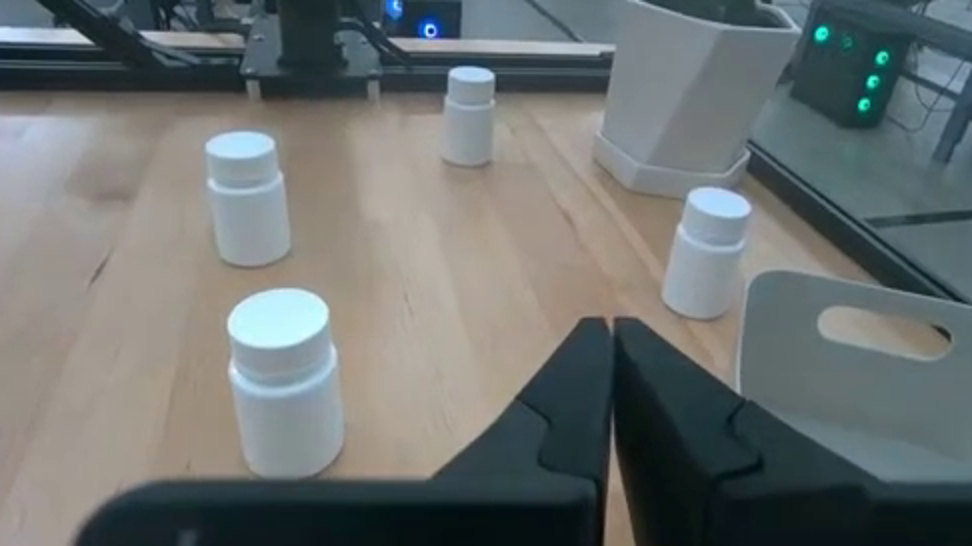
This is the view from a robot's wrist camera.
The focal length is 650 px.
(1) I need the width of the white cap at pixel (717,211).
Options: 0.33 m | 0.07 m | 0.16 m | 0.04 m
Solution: 0.04 m
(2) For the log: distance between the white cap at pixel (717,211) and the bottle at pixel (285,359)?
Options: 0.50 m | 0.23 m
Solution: 0.23 m
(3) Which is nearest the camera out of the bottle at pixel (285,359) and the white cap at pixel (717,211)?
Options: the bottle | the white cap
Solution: the bottle
